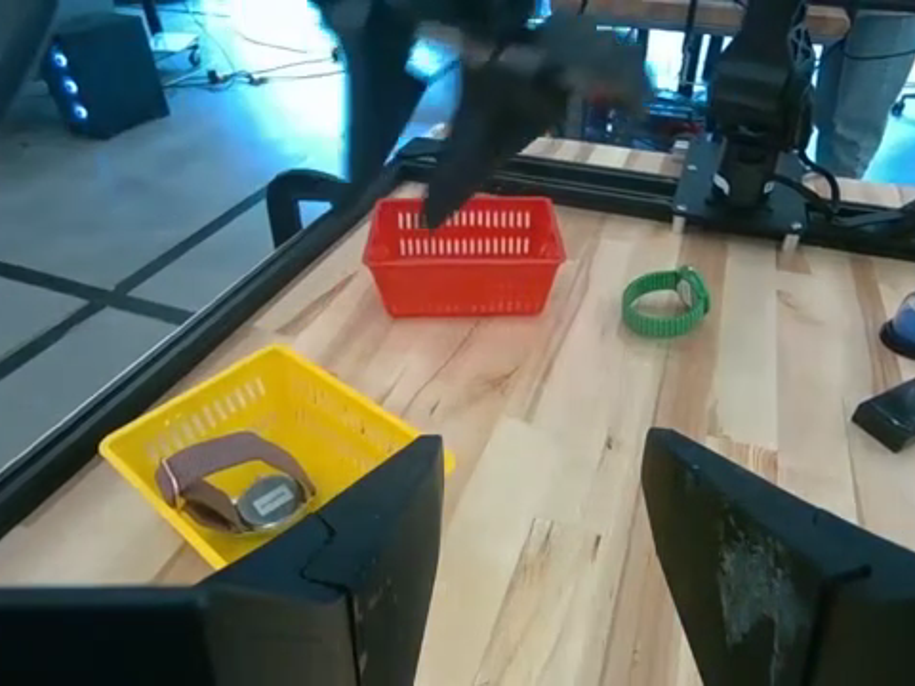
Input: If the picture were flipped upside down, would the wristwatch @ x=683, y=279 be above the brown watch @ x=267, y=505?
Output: no
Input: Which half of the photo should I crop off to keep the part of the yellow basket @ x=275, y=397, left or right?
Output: right
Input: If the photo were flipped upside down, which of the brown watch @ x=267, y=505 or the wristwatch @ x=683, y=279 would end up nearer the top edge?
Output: the brown watch
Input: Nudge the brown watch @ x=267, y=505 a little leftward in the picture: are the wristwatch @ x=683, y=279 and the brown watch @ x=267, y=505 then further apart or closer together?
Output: further apart
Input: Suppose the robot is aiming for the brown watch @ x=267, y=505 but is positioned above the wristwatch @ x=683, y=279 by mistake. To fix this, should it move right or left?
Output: left
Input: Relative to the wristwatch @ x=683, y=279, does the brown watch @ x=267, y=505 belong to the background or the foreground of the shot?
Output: the foreground
